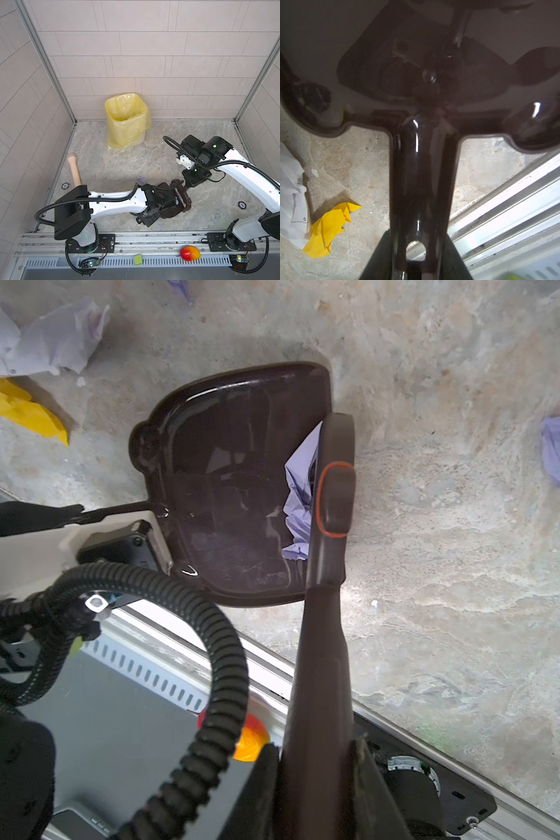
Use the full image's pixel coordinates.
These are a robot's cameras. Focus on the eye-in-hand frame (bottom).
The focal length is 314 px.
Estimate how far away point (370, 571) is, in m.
0.28
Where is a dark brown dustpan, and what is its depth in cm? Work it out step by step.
Pixel: (231, 474)
Edge pixels: (132, 464), (286, 486)
Size in the image = √((286 − 132)² + (486 − 464)²) = 156 px
True size ≈ 11.0 cm
Depth = focal length × true size / size in the image = 314 × 11.0 / 156 = 22.1 cm
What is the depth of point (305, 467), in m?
0.22
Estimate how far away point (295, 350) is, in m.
0.23
